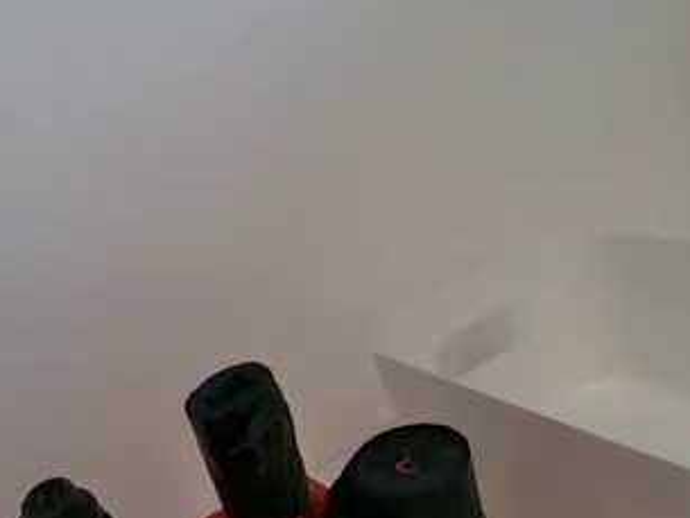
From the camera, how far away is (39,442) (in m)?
0.506

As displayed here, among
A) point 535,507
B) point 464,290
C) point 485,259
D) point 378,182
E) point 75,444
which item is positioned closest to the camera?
point 535,507

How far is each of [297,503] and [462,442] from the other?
0.119m

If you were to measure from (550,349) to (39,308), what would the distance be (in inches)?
13.39

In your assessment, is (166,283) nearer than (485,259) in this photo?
Yes

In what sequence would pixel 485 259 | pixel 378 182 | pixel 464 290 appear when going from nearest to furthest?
1. pixel 464 290
2. pixel 378 182
3. pixel 485 259

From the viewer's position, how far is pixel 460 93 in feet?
2.179

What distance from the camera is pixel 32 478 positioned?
506 millimetres

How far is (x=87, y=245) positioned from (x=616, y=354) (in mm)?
360

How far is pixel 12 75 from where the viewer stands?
0.473m

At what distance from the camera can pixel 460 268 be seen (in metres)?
0.687

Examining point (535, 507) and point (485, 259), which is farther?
point (485, 259)

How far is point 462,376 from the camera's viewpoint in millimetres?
587

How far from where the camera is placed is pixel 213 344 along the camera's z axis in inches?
22.44

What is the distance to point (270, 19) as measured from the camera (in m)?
0.564

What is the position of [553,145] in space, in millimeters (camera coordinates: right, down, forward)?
(159, -87, 726)

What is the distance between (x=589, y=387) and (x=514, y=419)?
0.715ft

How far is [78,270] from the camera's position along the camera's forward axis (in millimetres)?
508

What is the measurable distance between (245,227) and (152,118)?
0.094m

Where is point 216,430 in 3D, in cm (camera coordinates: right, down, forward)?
(-5.7, 7.6, 38.6)

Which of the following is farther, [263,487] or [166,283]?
[166,283]

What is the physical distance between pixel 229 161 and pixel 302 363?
149 mm

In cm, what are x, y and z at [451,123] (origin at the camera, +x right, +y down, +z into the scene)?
(7.4, -9.7, 66.3)
